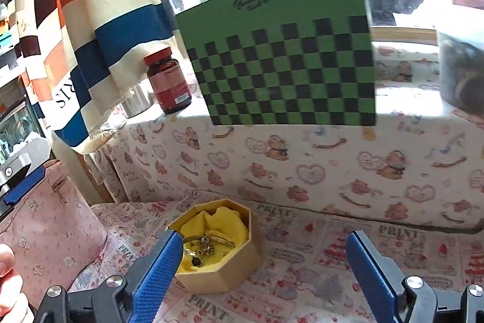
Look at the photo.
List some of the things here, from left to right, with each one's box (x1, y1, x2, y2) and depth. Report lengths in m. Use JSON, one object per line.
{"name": "red supplement bottle", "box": [144, 47, 191, 114], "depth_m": 0.334}
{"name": "yellow cloth", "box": [179, 206, 248, 272], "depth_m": 0.294}
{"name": "silver bracelet", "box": [183, 235, 235, 267], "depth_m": 0.281}

